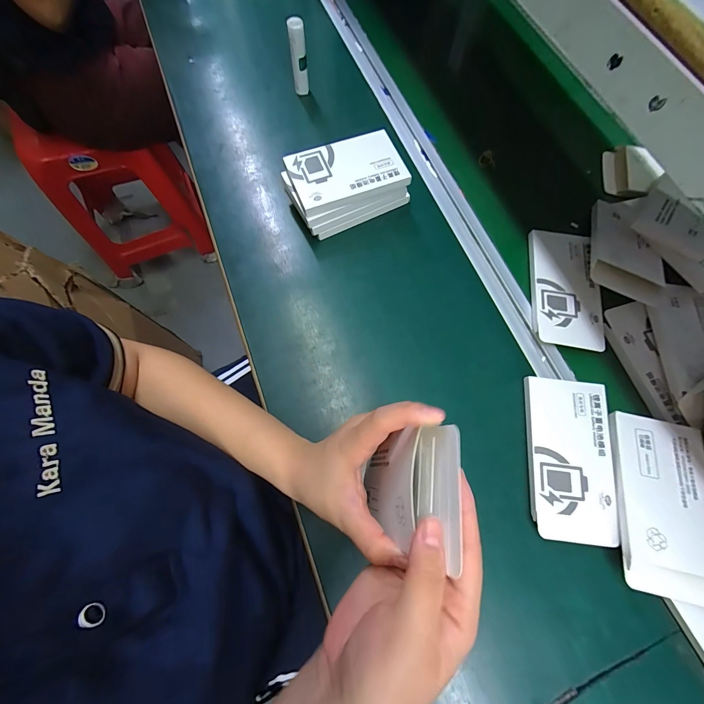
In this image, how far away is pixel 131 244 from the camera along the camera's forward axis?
1.027 m

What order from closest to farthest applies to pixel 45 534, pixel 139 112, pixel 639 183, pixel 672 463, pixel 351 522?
1. pixel 45 534
2. pixel 351 522
3. pixel 672 463
4. pixel 639 183
5. pixel 139 112

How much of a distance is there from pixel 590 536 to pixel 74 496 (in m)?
0.415

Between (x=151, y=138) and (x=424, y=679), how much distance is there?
110.1cm

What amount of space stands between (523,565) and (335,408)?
23.3 centimetres

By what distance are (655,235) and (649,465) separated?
26.4 centimetres

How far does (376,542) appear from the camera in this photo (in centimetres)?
20.8

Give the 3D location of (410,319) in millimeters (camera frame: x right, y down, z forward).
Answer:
(70, -38, 371)

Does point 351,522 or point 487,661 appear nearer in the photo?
point 351,522

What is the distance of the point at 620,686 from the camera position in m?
0.272

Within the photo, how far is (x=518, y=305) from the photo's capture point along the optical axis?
38.9 centimetres

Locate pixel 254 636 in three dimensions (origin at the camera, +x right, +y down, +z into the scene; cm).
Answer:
(-7.4, 21.5, 23.7)

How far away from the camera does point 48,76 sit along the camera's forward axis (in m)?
0.621

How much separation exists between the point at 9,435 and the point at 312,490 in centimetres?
18.0

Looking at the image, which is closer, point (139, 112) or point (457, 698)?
point (457, 698)

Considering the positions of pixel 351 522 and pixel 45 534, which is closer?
pixel 45 534

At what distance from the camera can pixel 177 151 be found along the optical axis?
3.430 feet

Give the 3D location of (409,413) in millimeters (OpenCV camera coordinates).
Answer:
(37, 40, 200)

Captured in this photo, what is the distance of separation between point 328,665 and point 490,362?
296 mm

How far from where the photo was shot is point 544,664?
0.907 feet

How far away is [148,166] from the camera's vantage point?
2.712 feet

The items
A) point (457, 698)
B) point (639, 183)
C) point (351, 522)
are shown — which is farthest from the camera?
point (639, 183)

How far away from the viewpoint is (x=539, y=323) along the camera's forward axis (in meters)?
0.363
